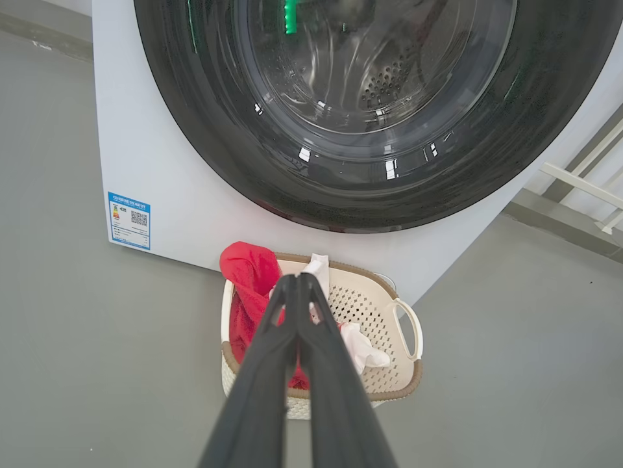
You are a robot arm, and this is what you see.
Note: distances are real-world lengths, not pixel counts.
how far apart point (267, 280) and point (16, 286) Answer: Point (16, 286) lies at a distance from point (267, 280) of about 36.6cm.
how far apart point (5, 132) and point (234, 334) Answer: Point (234, 334) lies at a distance from point (5, 132) of about 68.6cm.
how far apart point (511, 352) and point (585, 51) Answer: Point (585, 51) lies at a distance from point (511, 352) of about 65.0cm.
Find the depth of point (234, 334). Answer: Relative to the camera, point (234, 334) sits at a depth of 39.3cm.
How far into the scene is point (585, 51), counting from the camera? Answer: Point (585, 51) sits 28.9cm from the camera.
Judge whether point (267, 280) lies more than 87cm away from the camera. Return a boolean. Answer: False
